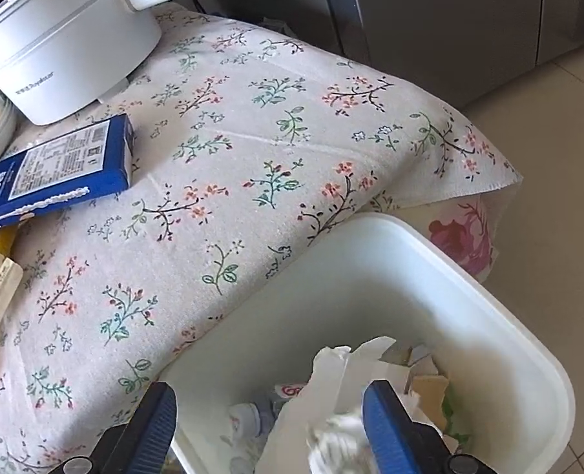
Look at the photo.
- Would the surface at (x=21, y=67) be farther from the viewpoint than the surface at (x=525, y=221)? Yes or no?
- No.
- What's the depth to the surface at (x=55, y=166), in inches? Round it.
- 12 in.
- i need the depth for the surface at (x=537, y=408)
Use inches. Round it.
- 8 in.
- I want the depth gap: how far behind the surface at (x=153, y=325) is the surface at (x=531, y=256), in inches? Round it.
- 11 in.
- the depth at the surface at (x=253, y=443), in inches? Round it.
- 11 in.
